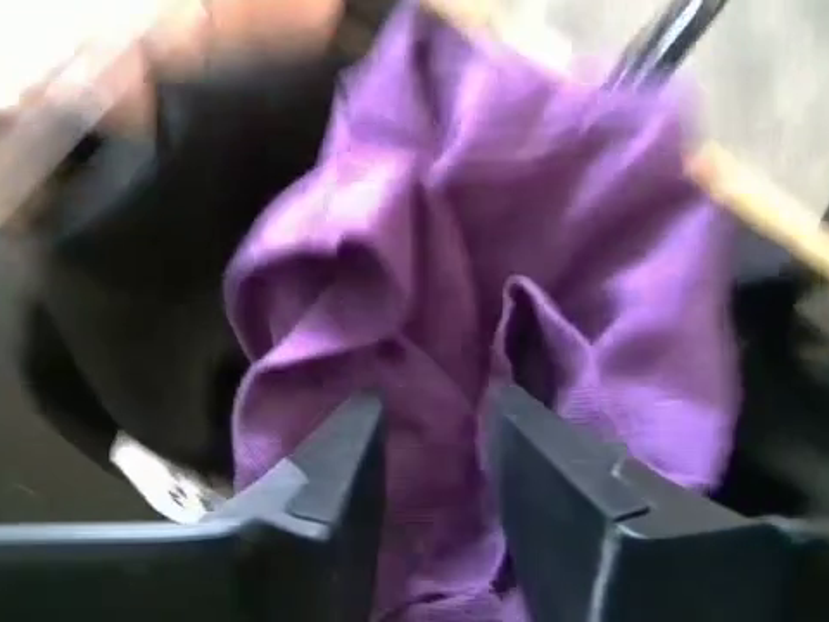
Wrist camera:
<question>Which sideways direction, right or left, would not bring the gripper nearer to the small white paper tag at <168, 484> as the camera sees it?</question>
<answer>right</answer>
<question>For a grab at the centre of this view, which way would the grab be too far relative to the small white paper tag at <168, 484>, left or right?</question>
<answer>right</answer>
